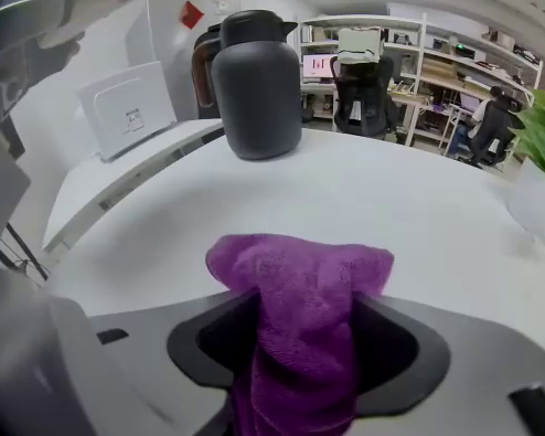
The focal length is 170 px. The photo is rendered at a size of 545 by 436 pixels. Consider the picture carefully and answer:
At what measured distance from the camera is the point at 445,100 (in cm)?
163.6

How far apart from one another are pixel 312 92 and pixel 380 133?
6.150ft

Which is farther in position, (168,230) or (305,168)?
(305,168)

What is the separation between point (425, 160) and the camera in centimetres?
20.5

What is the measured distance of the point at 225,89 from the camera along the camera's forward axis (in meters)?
0.187

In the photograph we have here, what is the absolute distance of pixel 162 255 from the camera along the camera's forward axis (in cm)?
16.1

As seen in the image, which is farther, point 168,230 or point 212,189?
point 212,189

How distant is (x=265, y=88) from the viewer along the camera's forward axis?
7.04 inches

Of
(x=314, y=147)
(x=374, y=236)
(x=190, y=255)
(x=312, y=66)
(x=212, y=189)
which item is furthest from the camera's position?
(x=312, y=66)

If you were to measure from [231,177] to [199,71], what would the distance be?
198 mm

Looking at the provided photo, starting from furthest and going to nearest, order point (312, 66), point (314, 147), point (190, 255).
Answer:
point (312, 66) → point (314, 147) → point (190, 255)

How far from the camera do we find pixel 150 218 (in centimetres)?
20.9

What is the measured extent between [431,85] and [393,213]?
3.584 m

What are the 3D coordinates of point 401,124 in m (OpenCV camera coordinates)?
(1.829, -1.380, 1.763)

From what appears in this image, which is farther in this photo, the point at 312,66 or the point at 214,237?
the point at 312,66

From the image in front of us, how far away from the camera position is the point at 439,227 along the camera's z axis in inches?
4.71

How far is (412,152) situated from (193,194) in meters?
0.375

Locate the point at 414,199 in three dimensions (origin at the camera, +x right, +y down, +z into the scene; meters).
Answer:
(0.167, -0.021, 0.153)

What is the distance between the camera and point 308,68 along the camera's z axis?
195.5 cm

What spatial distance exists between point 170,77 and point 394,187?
1.201 meters

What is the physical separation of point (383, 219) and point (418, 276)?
66 mm

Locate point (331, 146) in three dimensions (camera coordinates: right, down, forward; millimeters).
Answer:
(104, -131, 272)

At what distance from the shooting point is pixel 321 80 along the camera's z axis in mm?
2007
